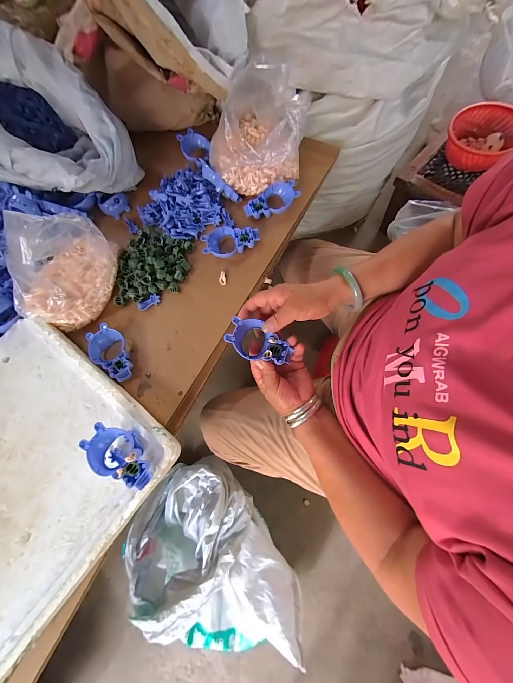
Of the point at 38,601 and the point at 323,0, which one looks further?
the point at 323,0

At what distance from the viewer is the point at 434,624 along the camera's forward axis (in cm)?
19.6

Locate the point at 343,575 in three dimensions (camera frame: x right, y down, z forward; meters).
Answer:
(0.237, 0.637, 0.688)

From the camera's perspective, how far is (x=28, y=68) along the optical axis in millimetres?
419

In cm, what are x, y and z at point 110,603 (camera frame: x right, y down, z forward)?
(-42.6, 76.3, 73.8)

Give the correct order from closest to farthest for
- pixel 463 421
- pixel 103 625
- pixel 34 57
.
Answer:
pixel 463 421, pixel 34 57, pixel 103 625

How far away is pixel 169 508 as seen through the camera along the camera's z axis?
0.643 metres

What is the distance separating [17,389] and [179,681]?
0.849m

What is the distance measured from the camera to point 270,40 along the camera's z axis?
45.2 cm

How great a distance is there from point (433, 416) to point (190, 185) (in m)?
0.559

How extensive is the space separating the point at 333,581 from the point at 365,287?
79.8 centimetres

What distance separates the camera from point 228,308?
1.459ft

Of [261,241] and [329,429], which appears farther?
[261,241]

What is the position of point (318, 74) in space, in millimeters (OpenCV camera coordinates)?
(119, -509, 483)

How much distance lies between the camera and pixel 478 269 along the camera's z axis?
0.191 metres

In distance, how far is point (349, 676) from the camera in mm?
623

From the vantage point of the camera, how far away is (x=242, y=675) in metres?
0.648

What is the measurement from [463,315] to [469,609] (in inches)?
8.00

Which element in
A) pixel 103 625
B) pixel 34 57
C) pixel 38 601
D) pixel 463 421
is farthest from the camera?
pixel 103 625

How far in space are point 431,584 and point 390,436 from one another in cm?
11.4

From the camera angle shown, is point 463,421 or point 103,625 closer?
point 463,421

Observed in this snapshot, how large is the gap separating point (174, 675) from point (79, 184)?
116.3 cm

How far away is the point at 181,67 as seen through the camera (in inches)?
15.27
